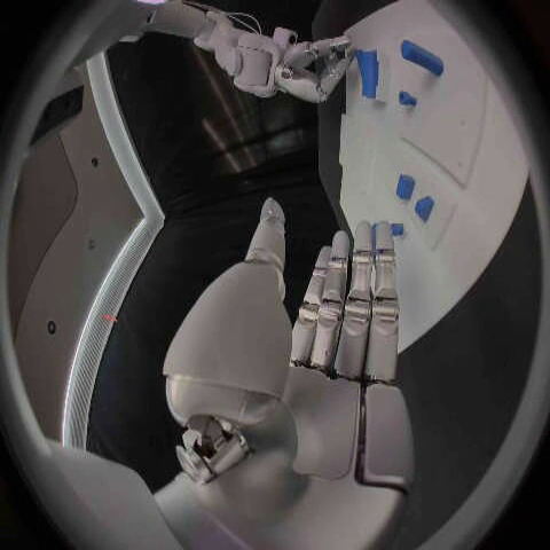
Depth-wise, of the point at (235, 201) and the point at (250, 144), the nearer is the point at (250, 144).
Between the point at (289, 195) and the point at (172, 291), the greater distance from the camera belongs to the point at (289, 195).
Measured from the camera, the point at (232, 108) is 84.0 cm away.
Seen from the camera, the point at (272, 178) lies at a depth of 119.3 cm.
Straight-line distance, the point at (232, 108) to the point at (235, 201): 62.8 cm.
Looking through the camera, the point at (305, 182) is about 118.2 cm away.
